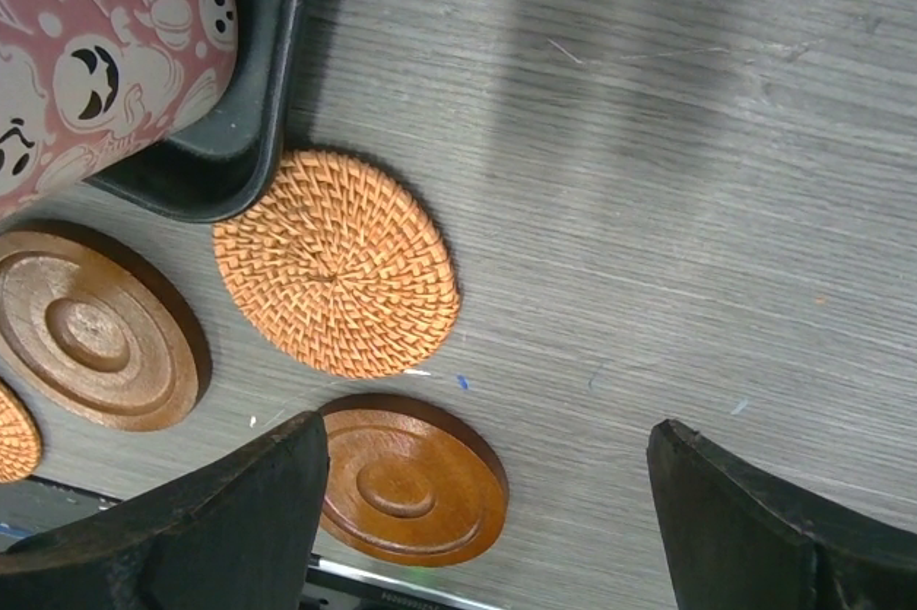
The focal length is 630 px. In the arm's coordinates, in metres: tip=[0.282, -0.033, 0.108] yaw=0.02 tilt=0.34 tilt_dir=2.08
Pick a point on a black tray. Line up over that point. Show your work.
Black tray: at (199, 175)
Where the gripper would land: (534, 255)
Offset right in the image ≈ -0.122 m
Offset up in the image ≈ 0.026 m
Image right, in the arm's axes = (cos(yaw), sin(yaw)) = (cos(0.02), sin(0.02)) = (1.000, 0.020)
Image up, in the arm's axes = (-sin(yaw), cos(yaw)) = (-0.020, 1.000)
Move = offset right × image right + offset up × image up = -0.122 × (1.000, 0.020) + 0.026 × (-0.020, 1.000) = (-0.123, 0.024) m
Goal = tip + move = (0.282, -0.033) + (-0.123, 0.024) = (0.159, -0.009) m
Distance to move = √((-0.123)² + 0.024²) = 0.125 m
Already lined up (within 0.02 m)? 0.125 ≥ 0.02, so no
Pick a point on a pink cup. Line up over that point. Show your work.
Pink cup: at (44, 80)
Where the gripper would land: (534, 255)
Offset right in the image ≈ -0.096 m
Offset up in the image ≈ 0.073 m
Image right, in the arm's axes = (cos(yaw), sin(yaw)) = (cos(0.02), sin(0.02)) = (1.000, 0.020)
Image up, in the arm's axes = (-sin(yaw), cos(yaw)) = (-0.020, 1.000)
Move = offset right × image right + offset up × image up = -0.096 × (1.000, 0.020) + 0.073 × (-0.020, 1.000) = (-0.097, 0.071) m
Goal = tip + move = (0.282, -0.033) + (-0.097, 0.071) = (0.185, 0.038) m
Distance to move = √((-0.097)² + 0.071²) = 0.120 m
Already lined up (within 0.02 m)? 0.120 ≥ 0.02, so no
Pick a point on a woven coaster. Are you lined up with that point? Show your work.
Woven coaster: at (332, 253)
Where the gripper would land: (534, 255)
Offset right in the image ≈ -0.077 m
Offset up in the image ≈ -0.002 m
Image right, in the arm's axes = (cos(yaw), sin(yaw)) = (cos(0.02), sin(0.02)) = (1.000, 0.020)
Image up, in the arm's axes = (-sin(yaw), cos(yaw)) = (-0.020, 1.000)
Move = offset right × image right + offset up × image up = -0.077 × (1.000, 0.020) + (-0.002) × (-0.020, 1.000) = (-0.077, -0.004) m
Goal = tip + move = (0.282, -0.033) + (-0.077, -0.004) = (0.205, -0.037) m
Distance to move = √((-0.077)² + (-0.004)²) = 0.077 m
Lined up (within 0.02 m)? 0.077 ≥ 0.02, so no
